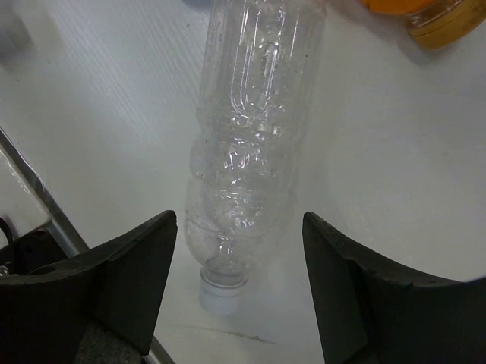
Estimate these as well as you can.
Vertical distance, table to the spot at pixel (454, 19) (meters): 0.035
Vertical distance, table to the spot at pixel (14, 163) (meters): 0.000
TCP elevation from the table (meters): 0.072
